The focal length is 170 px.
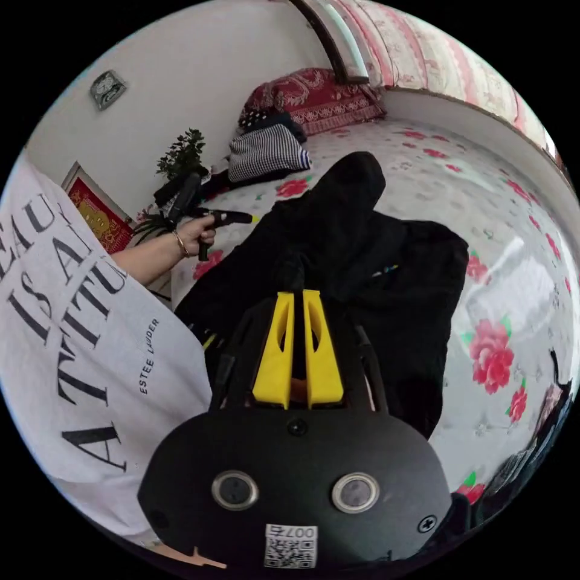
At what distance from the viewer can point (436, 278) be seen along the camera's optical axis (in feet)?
0.615

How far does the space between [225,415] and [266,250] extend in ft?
1.008

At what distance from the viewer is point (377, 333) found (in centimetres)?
18.9

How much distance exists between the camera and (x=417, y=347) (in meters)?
0.161

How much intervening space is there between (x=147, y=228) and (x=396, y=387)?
68.44 inches

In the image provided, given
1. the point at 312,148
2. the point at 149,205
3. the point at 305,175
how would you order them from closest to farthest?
the point at 305,175 < the point at 312,148 < the point at 149,205

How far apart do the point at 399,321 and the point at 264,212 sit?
0.451 m

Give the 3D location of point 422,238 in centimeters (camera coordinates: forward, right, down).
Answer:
(22.5, 22.7, -9.5)

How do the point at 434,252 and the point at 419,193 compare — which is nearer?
the point at 434,252

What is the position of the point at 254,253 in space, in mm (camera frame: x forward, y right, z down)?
(333, -69, -85)

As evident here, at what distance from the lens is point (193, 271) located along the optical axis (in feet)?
1.460

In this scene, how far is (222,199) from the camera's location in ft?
2.154

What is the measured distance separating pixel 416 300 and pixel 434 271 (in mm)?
60

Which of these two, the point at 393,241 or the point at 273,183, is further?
the point at 273,183

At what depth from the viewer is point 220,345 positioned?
279 mm

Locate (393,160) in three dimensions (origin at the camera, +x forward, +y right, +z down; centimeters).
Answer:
(43.9, 39.4, -50.4)

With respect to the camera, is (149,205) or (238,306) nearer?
(238,306)

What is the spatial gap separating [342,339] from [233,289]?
25.3 cm

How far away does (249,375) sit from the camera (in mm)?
65

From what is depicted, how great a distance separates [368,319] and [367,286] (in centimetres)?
5.6

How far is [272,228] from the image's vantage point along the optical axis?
14.08 inches

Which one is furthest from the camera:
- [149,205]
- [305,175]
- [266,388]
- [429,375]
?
[149,205]

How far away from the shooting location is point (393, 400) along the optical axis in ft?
0.499
